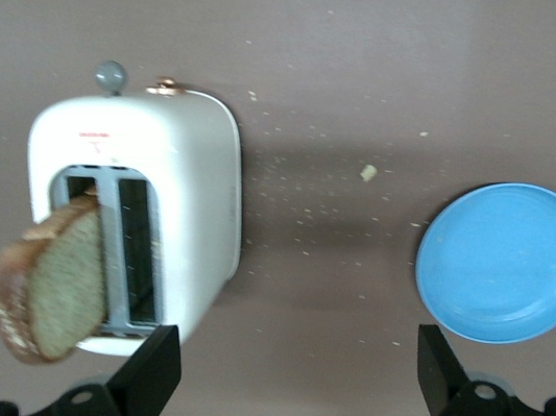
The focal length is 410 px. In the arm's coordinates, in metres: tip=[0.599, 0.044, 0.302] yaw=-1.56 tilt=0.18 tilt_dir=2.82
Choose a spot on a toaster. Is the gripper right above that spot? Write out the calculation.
Toaster: pixel (156, 152)
Spot straight below the gripper: (332, 167)
Error right in the image ≈ -0.124 m
Error up in the image ≈ 0.048 m
Image right, in the arm's axes = (cos(yaw), sin(yaw)) = (cos(-1.56), sin(-1.56)) = (0.011, -1.000)
Image up, in the arm's axes = (-sin(yaw), cos(yaw)) = (1.000, 0.011)
Move = error right × image right + error up × image up = -0.124 × (0.011, -1.000) + 0.048 × (1.000, 0.011) = (0.047, 0.125) m
Target = tip + move = (0.599, 0.044) + (0.047, 0.125) = (0.646, 0.169) m
Length of the move = √(0.047² + 0.125²) = 0.134 m
Lined up (within 0.02 m)? 0.134 ≥ 0.02, so no
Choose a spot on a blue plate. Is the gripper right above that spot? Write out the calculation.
Blue plate: pixel (506, 259)
Spot straight below the gripper: (332, 167)
Error right in the image ≈ 0.205 m
Error up in the image ≈ -0.111 m
Image right, in the arm's axes = (cos(yaw), sin(yaw)) = (cos(-1.56), sin(-1.56)) = (0.011, -1.000)
Image up, in the arm's axes = (-sin(yaw), cos(yaw)) = (1.000, 0.011)
Move = error right × image right + error up × image up = 0.205 × (0.011, -1.000) + (-0.111) × (1.000, 0.011) = (-0.109, -0.206) m
Target = tip + move = (0.599, 0.044) + (-0.109, -0.206) = (0.490, -0.162) m
Length of the move = √((-0.109)² + (-0.206)²) = 0.233 m
Lined up (within 0.02 m)? 0.233 ≥ 0.02, so no
